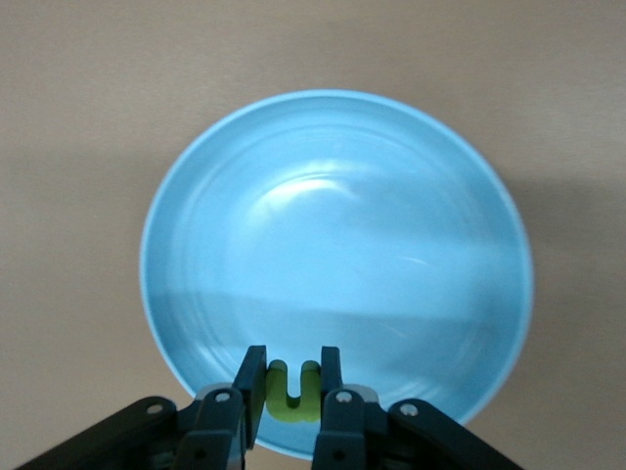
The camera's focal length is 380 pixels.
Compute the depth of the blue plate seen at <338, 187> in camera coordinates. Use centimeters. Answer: I'd estimate 20 centimeters.
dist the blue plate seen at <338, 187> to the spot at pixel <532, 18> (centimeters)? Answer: Looks like 12 centimeters.
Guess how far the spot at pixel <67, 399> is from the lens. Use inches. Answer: Looks like 10 inches.
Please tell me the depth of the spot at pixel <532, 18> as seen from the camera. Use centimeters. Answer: The spot at pixel <532, 18> sits about 18 centimeters away.
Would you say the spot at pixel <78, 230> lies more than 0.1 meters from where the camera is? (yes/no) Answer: Yes
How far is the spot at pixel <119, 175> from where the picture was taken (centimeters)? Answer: Approximately 22 centimeters.
